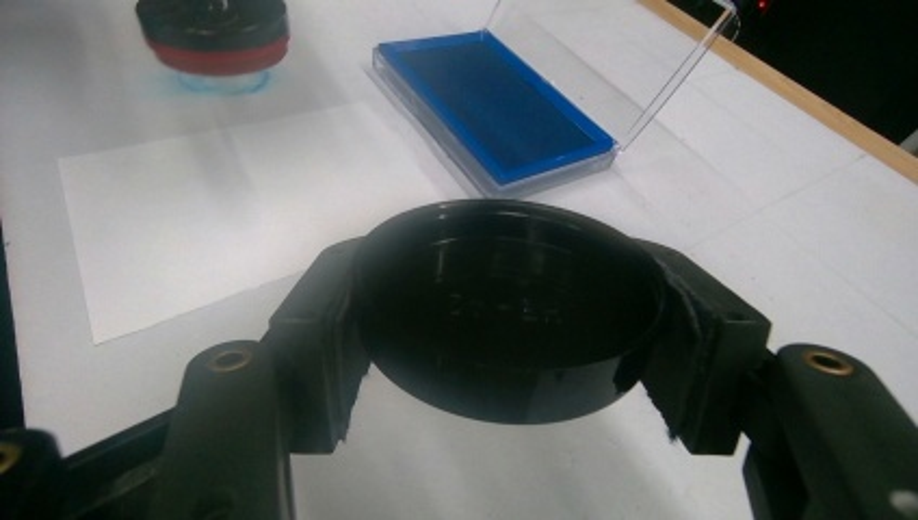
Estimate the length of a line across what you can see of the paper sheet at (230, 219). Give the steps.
Physical size ≈ 15.2 cm
Edges: (76, 251), (430, 180)
Size in the image = √((430 - 76)² + (251 - 180)²) = 361 px
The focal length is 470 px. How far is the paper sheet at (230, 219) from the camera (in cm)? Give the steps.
Depth = focal length · physical size / size in the image = 470 · 15.2 / 361 = 19.8 cm
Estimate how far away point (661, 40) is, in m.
0.413
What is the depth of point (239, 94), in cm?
25.9
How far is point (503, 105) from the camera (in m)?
0.272
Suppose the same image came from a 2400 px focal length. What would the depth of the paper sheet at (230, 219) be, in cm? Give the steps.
Depth = focal length · physical size / size in the image = 2400 · 15.2 / 361 = 101.1 cm
